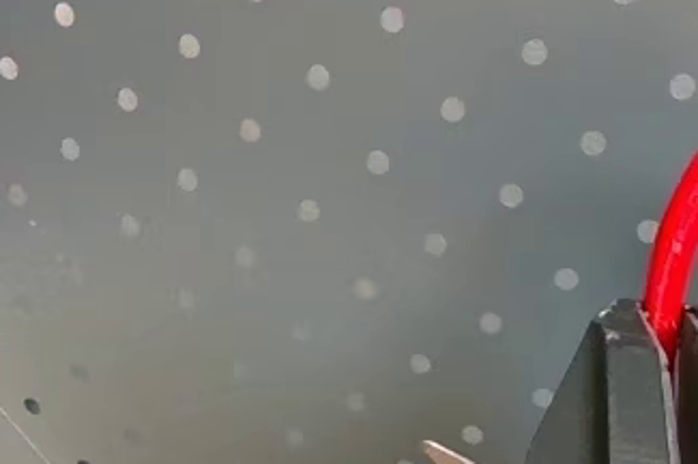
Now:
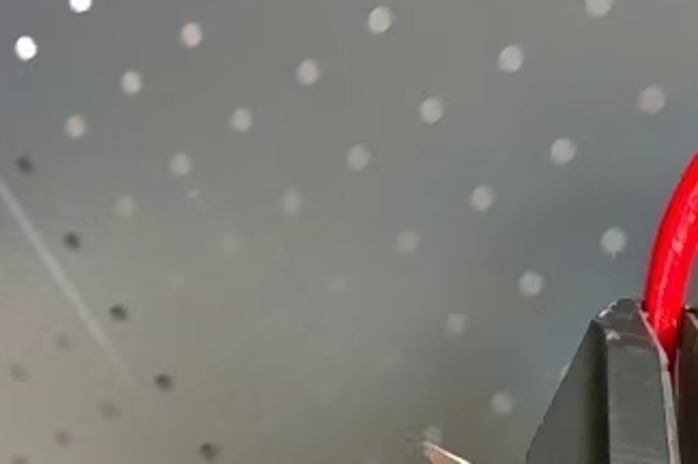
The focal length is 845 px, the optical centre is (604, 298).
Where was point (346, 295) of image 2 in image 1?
[198, 311]
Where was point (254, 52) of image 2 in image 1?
[75, 83]
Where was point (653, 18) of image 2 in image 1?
[446, 32]
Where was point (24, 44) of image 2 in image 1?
out of view
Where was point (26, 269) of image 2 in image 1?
out of view
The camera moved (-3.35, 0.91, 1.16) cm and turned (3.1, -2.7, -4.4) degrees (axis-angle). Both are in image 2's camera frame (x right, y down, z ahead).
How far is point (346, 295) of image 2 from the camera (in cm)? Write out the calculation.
In image 1: (198, 311)
Lens distortion: small
Without the rotation = (198, 311) rotated by (-3.1, 2.7, 4.4) degrees = (244, 327)
Parallax in x = 244 − 346 = -102 px
Pixels from centre = 244 − 604 = -360 px
Depth = (focal length × move right − pixels from centre × move ahead) / parallax = (845 × (-3.35) − (-360) × 1.16) / (-102) = (-2830.75 − (-417.6)) / (-102) = -2413.15 / (-102) = 23.7 cm
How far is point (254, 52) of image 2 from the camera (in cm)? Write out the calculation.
In image 1: (75, 83)
Lens distortion: small
Without the rotation = (75, 83) rotated by (-3.1, 2.7, 4.4) degrees = (151, 99)
Parallax in x = 151 − 254 = -103 px
Pixels from centre = 151 − 604 = -453 px
Depth = (focal length × move right − pixels from centre × move ahead) / parallax = (845 × (-3.35) − (-453) × 1.16) / (-103) = (-2830.75 − (-525.48)) / (-103) = -2305.27 / (-103) = 22.4 cm
